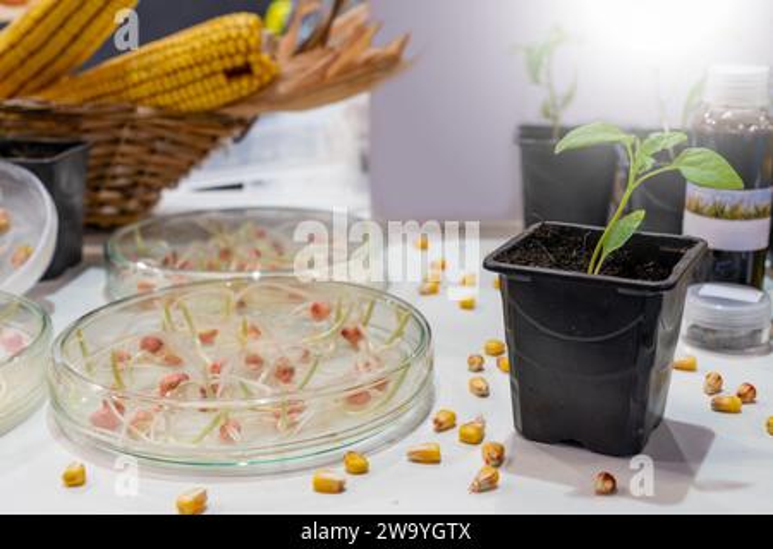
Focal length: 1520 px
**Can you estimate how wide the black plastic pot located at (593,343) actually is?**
8.0 centimetres

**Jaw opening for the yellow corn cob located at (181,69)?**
4.0 centimetres

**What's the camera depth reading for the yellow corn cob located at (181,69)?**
77.9 centimetres

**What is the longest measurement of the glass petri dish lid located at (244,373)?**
15.4 centimetres

